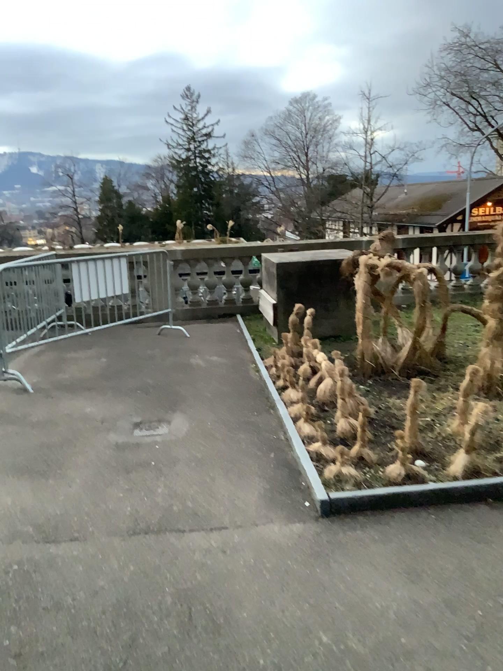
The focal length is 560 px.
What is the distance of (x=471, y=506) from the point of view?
2840 millimetres

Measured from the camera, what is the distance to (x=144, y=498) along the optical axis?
306 cm

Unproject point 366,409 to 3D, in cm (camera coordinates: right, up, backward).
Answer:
(82, -57, -391)

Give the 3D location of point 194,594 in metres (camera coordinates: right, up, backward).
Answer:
(-0.23, -1.08, -2.26)

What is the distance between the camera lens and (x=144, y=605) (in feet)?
7.23

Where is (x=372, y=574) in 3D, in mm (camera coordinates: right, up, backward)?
(512, -1035, -2348)

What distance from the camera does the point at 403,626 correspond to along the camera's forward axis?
205cm

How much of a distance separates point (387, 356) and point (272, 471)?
1.93m

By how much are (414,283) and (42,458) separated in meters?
3.18

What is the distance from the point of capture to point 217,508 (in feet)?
9.64

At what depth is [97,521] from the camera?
9.27 ft

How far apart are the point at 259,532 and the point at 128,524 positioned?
66cm

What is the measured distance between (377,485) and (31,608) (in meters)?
1.73

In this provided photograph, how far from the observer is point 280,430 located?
13.0 ft

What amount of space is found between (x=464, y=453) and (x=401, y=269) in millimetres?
2125

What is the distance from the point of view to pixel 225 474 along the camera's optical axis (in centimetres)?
333

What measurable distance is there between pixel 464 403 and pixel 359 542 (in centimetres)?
132

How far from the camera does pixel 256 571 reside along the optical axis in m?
2.40
